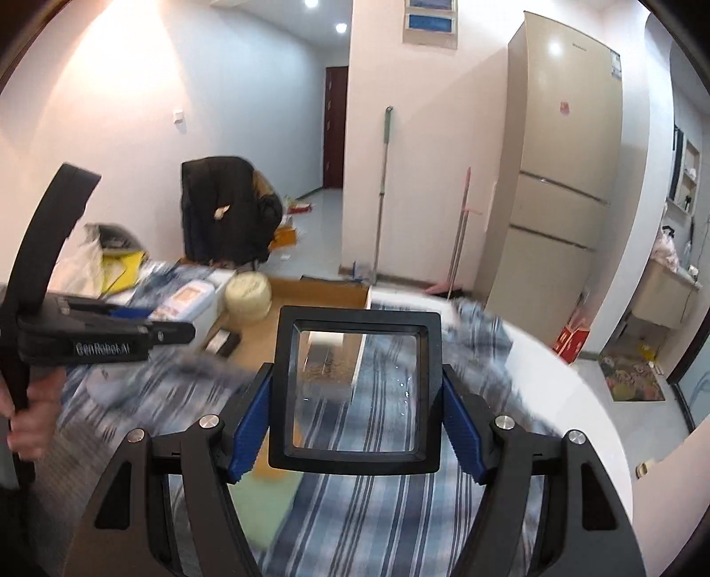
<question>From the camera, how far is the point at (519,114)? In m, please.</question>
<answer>0.848 m or so.</answer>
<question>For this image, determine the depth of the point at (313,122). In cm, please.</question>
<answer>342.8 cm or so.</answer>
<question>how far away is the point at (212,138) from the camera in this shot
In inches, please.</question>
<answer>Estimated at 71.9 in.</answer>
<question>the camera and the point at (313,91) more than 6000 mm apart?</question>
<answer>no</answer>
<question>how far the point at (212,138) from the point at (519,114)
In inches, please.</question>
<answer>Estimated: 88.4 in.</answer>
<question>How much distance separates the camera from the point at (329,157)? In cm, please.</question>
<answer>Approximately 402.3 cm.</answer>
